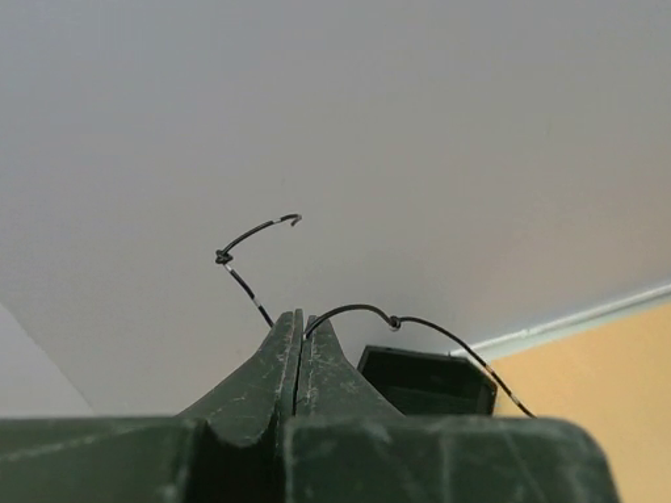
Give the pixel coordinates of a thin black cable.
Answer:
(356, 306)

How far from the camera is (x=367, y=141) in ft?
1.82

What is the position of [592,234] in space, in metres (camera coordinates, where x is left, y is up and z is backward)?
(-0.354, 0.023, -0.711)

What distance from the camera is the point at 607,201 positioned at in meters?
0.68

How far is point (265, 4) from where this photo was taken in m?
0.46

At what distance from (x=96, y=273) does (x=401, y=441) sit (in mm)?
605

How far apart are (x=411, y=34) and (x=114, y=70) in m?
0.28

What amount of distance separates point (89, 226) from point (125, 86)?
157 millimetres

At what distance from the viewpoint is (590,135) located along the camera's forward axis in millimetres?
615

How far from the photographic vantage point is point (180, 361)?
2.221 ft

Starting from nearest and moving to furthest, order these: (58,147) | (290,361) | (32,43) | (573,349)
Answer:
(290,361) → (32,43) → (58,147) → (573,349)

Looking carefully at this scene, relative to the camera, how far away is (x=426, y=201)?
2.023 feet

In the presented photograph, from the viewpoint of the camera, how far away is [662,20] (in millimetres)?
550

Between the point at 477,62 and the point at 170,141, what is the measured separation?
321 millimetres

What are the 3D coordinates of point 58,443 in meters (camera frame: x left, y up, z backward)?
(0.018, -0.013, -0.033)

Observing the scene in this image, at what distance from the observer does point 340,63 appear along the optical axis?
50.4cm

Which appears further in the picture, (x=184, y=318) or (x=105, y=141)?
(x=184, y=318)

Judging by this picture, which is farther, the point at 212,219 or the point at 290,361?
the point at 212,219
